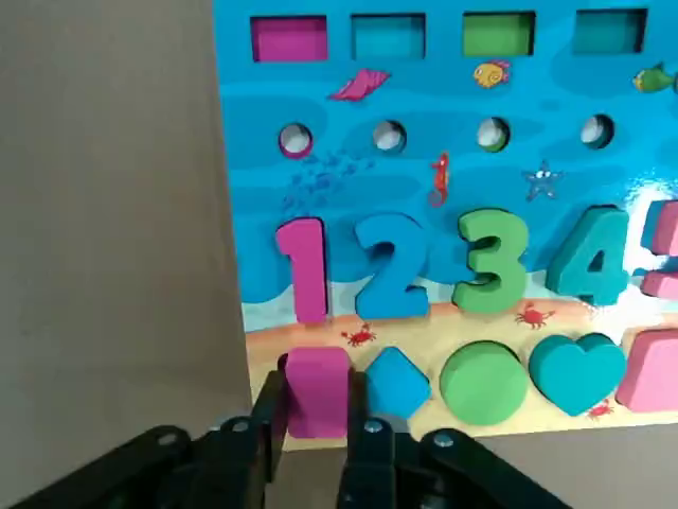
1. Is the spot at pixel x=57, y=116 or the spot at pixel x=476, y=443 the nearer one?
Looks like the spot at pixel x=476, y=443.
2. Work out whether the spot at pixel x=232, y=301 or the spot at pixel x=323, y=63 is the more distant one.
The spot at pixel x=232, y=301 sits farther back.
3. How far away does the spot at pixel x=335, y=190 sit from the point where this was shot?
That's 5.9 in.
